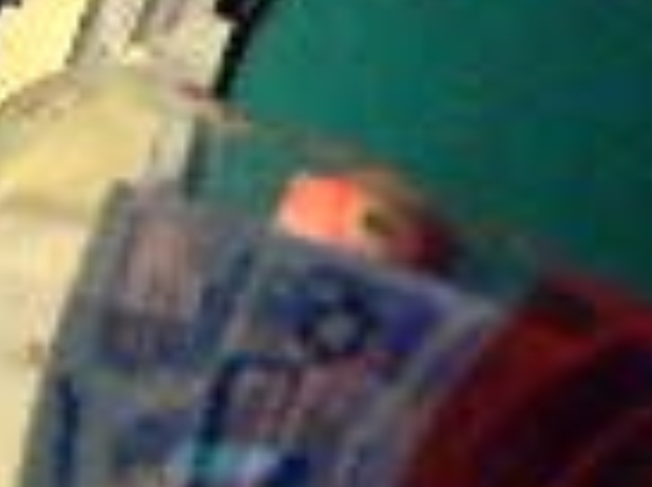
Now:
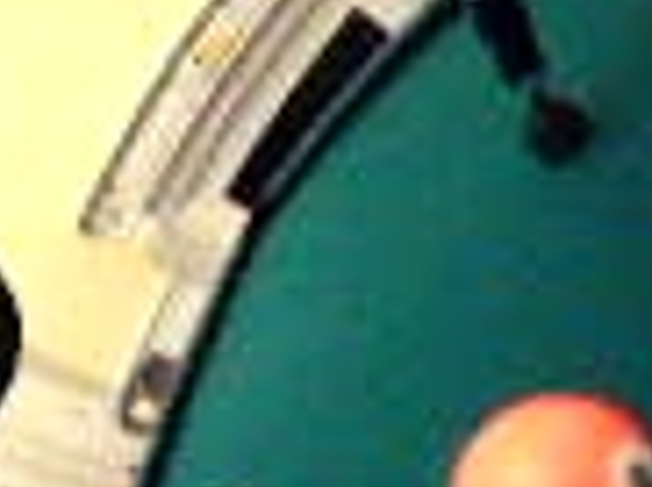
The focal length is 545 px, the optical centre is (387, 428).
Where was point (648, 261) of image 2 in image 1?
[476, 50]
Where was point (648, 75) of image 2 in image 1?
out of view
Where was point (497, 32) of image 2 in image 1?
out of view
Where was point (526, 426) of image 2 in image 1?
[318, 183]
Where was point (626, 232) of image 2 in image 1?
[468, 27]
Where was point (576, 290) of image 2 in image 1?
[430, 79]
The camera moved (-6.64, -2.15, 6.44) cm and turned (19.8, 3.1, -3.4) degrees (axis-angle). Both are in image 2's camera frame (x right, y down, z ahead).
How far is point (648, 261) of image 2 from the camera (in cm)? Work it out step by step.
In image 1: (476, 50)
Lens distortion: too large to triangulate
Depth by eye ≈ 19.4 cm
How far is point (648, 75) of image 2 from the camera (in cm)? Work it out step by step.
In image 1: out of view, so can't triangulate
Depth by eye ≈ 23.2 cm
